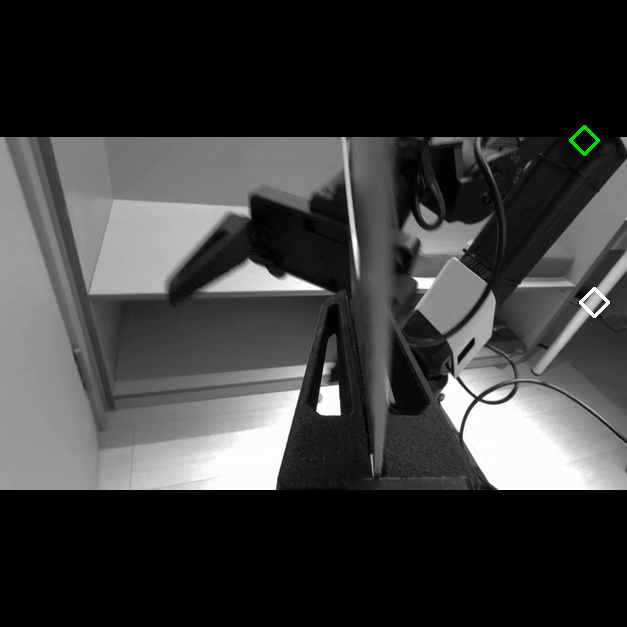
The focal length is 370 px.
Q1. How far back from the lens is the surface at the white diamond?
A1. 1246mm

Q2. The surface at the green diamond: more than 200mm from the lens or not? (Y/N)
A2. Y

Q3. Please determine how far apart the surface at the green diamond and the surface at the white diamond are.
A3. 1187mm

